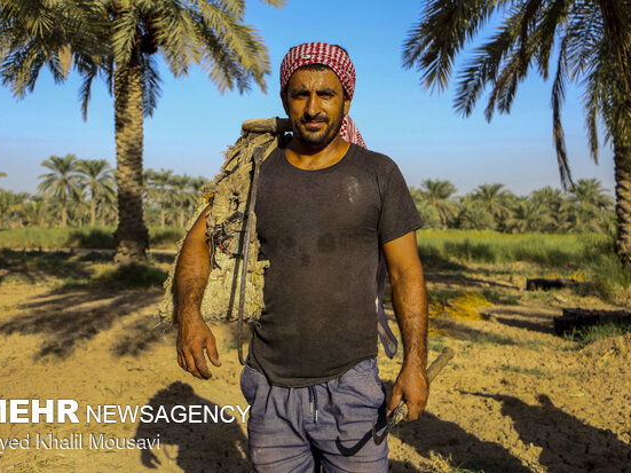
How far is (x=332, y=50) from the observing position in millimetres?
1832

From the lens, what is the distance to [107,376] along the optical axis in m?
5.61

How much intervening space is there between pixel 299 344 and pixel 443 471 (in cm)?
249

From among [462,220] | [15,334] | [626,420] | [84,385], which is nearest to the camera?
[626,420]

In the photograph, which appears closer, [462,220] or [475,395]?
[475,395]

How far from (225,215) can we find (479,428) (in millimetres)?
3491

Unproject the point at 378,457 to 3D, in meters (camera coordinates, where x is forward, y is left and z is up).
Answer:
(1.74, -0.21, -0.72)

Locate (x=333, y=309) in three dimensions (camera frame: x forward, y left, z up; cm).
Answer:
(180, -6, -25)

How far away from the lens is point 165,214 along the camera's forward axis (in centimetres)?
6643

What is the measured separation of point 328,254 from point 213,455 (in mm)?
2881

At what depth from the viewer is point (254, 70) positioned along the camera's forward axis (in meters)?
11.1

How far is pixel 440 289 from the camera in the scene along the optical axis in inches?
489

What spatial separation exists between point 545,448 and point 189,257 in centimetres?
342

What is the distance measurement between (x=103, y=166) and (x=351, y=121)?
46130 mm

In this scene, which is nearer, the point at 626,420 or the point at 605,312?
the point at 626,420

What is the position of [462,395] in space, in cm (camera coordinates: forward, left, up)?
(520, -143, -155)

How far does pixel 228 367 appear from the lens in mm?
6104

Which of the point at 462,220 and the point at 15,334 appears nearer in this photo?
the point at 15,334

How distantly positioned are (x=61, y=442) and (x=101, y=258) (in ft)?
47.4

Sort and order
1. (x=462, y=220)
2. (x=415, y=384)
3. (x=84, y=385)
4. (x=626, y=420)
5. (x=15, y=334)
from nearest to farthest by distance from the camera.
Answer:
1. (x=415, y=384)
2. (x=626, y=420)
3. (x=84, y=385)
4. (x=15, y=334)
5. (x=462, y=220)

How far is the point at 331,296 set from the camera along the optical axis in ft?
5.90

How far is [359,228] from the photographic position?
1790 mm

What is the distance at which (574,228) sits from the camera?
4012 cm
